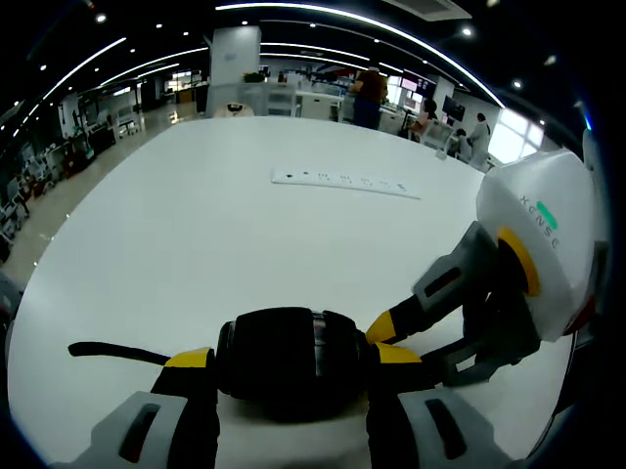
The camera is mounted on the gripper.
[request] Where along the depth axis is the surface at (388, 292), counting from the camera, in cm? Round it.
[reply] It's 20cm away.
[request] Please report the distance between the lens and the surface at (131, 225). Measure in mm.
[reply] Estimated at 226mm.
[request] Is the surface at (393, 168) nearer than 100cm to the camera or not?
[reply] Yes
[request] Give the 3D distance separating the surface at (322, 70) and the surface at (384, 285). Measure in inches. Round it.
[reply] 239in
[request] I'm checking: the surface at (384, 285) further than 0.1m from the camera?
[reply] Yes
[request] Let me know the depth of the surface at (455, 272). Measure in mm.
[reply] 98mm, roughly.
